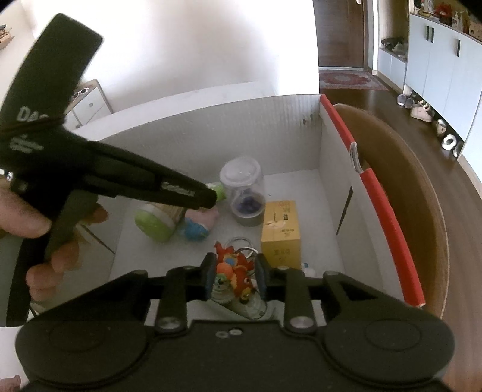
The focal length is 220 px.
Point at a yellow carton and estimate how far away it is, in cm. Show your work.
Location: (280, 236)
Opposite edges: (262, 235), (300, 234)
Span in pixels = sqrt((300 - 262)**2 + (235 - 234)**2) = 38 px
Actual span ~ 2.9 cm
Depth = focal length * actual span / span in pixels = 220 * 2.9 / 38 = 16.8 cm
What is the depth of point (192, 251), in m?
0.225
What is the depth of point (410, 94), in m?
1.400
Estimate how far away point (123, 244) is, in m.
0.247
